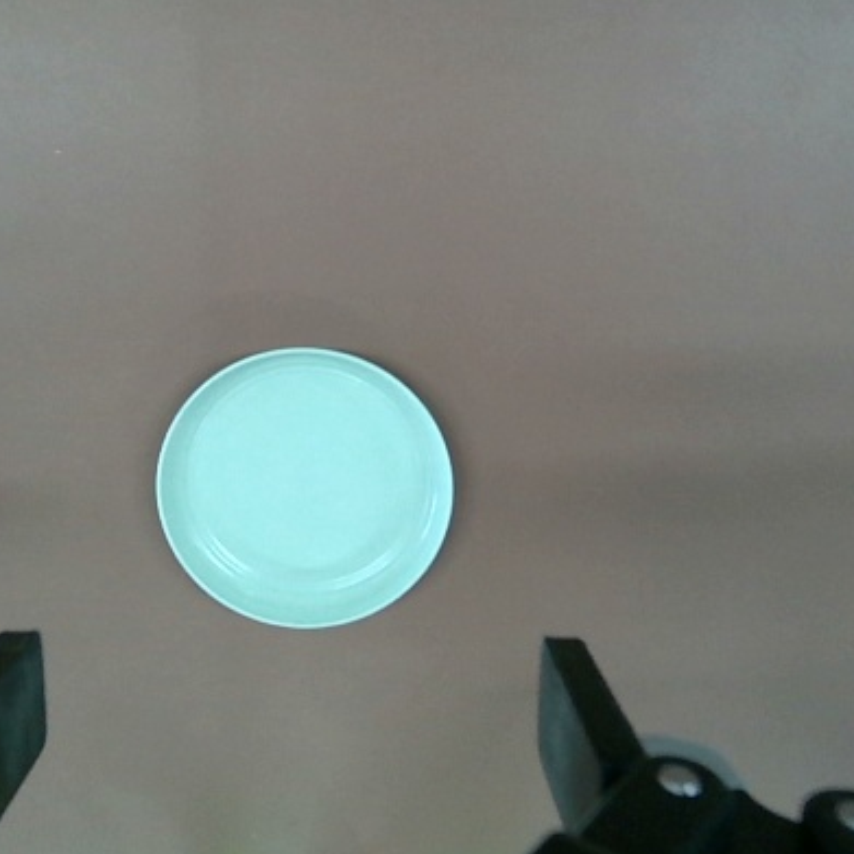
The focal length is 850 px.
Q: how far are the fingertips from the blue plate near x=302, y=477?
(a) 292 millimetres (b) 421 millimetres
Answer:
(b)
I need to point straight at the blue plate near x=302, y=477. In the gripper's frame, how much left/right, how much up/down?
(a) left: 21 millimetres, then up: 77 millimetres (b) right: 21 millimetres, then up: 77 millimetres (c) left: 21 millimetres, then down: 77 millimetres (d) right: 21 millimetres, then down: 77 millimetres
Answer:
(c)
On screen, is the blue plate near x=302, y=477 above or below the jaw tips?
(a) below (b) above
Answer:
(b)
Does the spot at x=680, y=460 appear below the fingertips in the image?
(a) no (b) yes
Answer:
(a)
